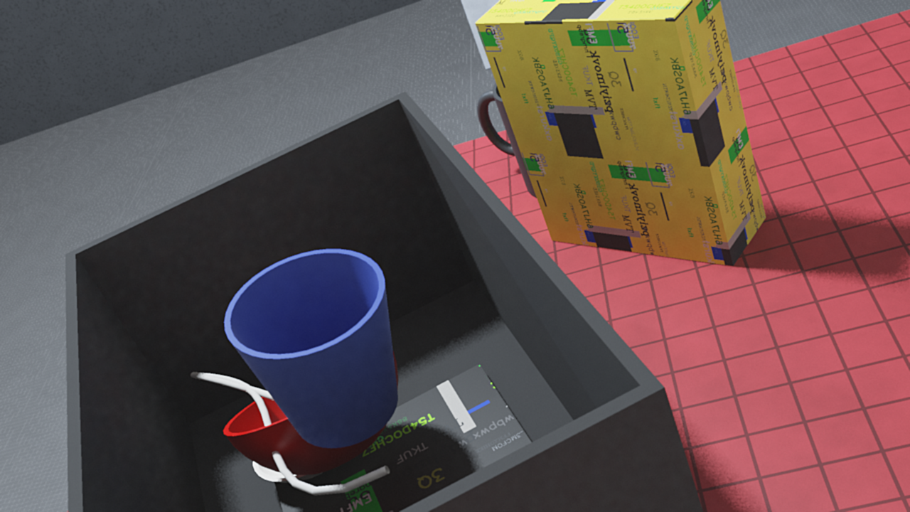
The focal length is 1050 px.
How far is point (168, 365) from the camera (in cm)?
77.2
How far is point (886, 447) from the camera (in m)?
0.572
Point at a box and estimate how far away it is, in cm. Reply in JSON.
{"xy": [629, 123], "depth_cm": 70.7}
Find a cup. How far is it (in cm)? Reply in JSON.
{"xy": [310, 316], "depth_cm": 58.0}
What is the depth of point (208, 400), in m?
0.796
